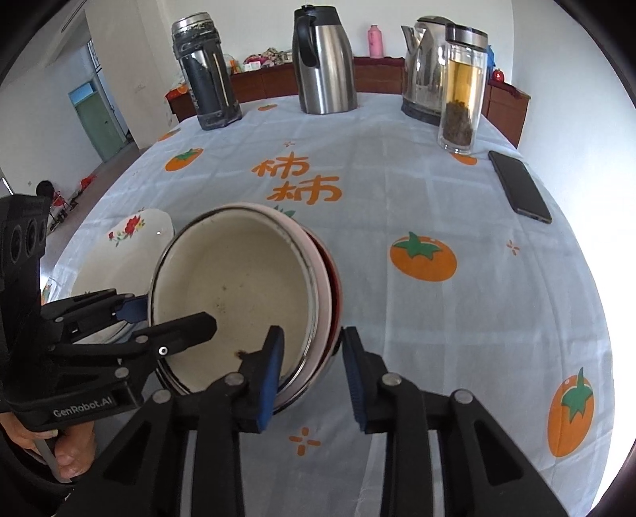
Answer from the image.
How far off is pixel (318, 267) from whoever took this picture? No need to be exact. Write numbers in words.

Eleven centimetres.

What is the direct line distance between pixel (365, 102) and pixel (250, 477)? No need to be exact. Write numbers in words.

Sixty-eight centimetres.

I'd like the distance from the camera to pixel (282, 69). No need to be exact. Write numbers in words.

One hundred fifty-five centimetres.

How far off is pixel (234, 295) from whoever took this picture? No need to be exact. Write numbers in words.

Fifteen centimetres.

whats closer to the camera pixel (154, 249) or pixel (172, 167)

Pixel (154, 249).

Measure how far pixel (234, 295) and pixel (282, 69) are from each other. No need to be exact. Write numbers in words.

Two hundred twenty-six centimetres.

Need to know if pixel (365, 102) is further from the camera than pixel (250, 477). Answer yes or no.

Yes.

